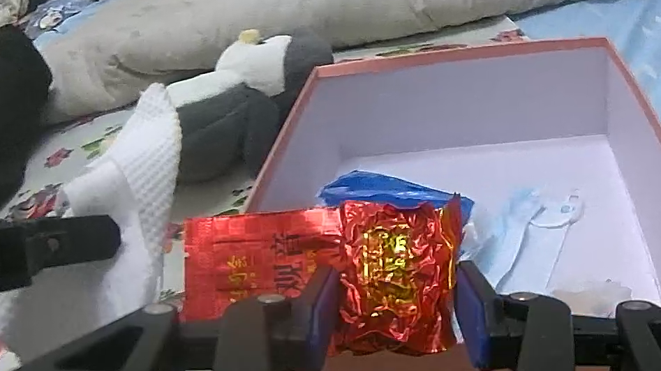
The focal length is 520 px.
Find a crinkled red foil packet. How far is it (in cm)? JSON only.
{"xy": [401, 254], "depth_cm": 14.6}
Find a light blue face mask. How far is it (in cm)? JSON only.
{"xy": [517, 250], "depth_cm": 42.7}
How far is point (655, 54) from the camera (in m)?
0.66
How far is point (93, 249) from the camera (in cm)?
18.1
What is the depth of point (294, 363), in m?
0.09
